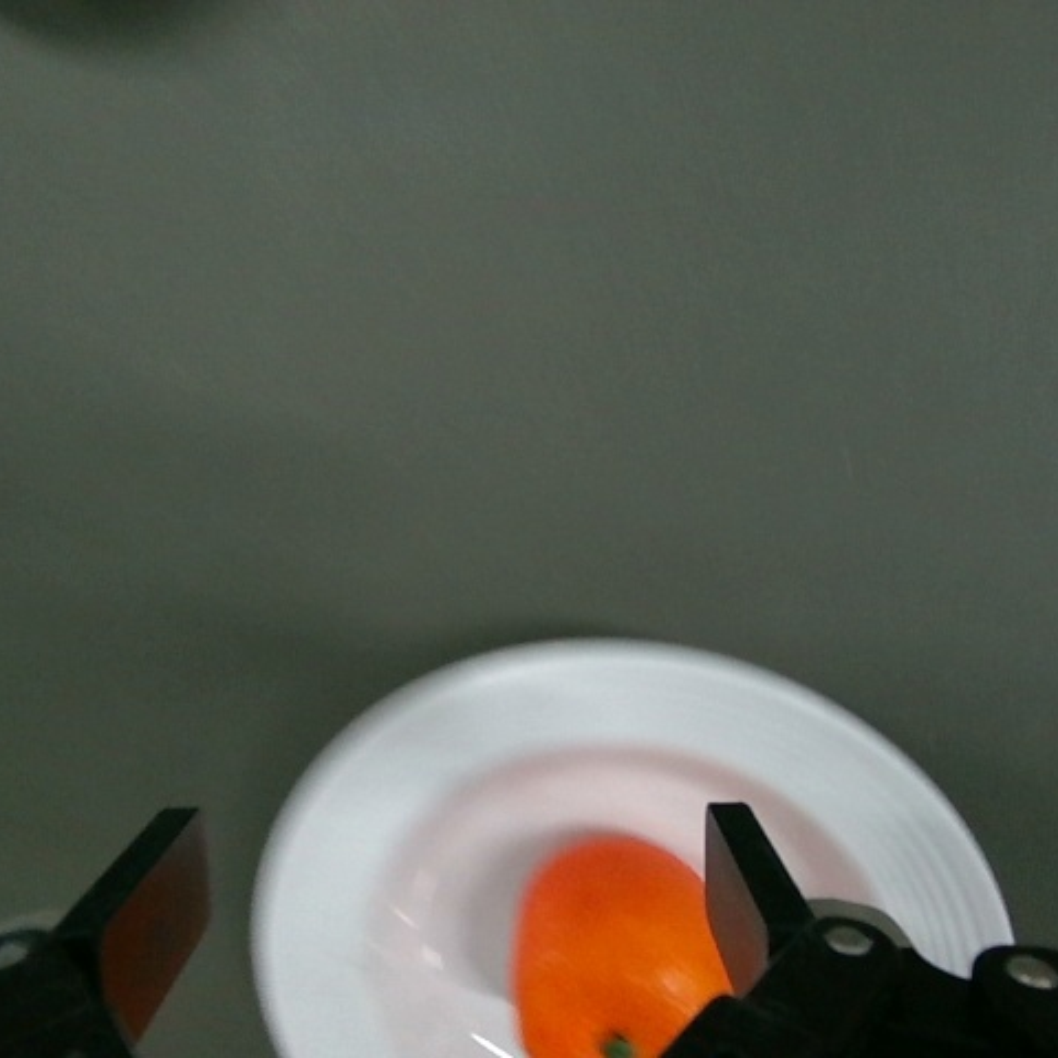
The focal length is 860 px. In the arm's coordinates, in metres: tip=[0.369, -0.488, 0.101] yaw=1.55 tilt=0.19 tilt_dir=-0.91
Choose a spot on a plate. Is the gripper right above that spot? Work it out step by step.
Plate: at (406, 843)
Going straight down, the gripper lands at: (520, 693)
Gap right in the picture ≈ -0.037 m
Gap up in the picture ≈ -0.053 m
Picture right, in the arm's axes = (cos(yaw), sin(yaw)) = (cos(1.55), sin(1.55)) = (0.021, 1.000)
Picture up, in the arm's axes = (-sin(yaw), cos(yaw)) = (-1.000, 0.021)
Move = gap right × picture right + gap up × picture up = -0.037 × (0.021, 1.000) + (-0.053) × (-1.000, 0.021) = (0.052, -0.038) m
New position = tip + move = (0.369, -0.488) + (0.052, -0.038) = (0.421, -0.526) m
Distance to move = √(0.052² + (-0.038)²) = 0.064 m
Lined up (within 0.02 m)? 0.064 ≥ 0.02, so no
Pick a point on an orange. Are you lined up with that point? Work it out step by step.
Orange: at (618, 964)
Going straight down, the gripper lands at: (520, 693)
Gap right in the picture ≈ 0.029 m
Gap up in the picture ≈ -0.067 m
Picture right, in the arm's axes = (cos(yaw), sin(yaw)) = (cos(1.55), sin(1.55)) = (0.021, 1.000)
Picture up, in the arm's axes = (-sin(yaw), cos(yaw)) = (-1.000, 0.021)
Move = gap right × picture right + gap up × picture up = 0.029 × (0.021, 1.000) + (-0.067) × (-1.000, 0.021) = (0.068, 0.028) m
New position = tip + move = (0.369, -0.488) + (0.068, 0.028) = (0.437, -0.460) m
Distance to move = √(0.068² + 0.028²) = 0.074 m
Lined up (within 0.02 m)? 0.074 ≥ 0.02, so no
